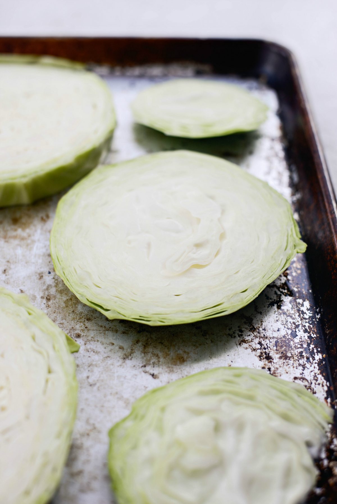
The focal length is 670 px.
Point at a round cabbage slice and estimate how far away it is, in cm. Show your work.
Pixel: (172, 237)
Edges: (50, 243), (297, 231)
Apparent span = √((297 - 50)² + (243 - 231)²) = 247 px
True span ≈ 15.5 cm
Distance from the camera = focal length × true span / apparent span = 670 × 15.5 / 247 = 42.0 cm
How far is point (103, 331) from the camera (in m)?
0.398
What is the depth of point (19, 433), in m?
0.338
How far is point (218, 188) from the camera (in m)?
0.448
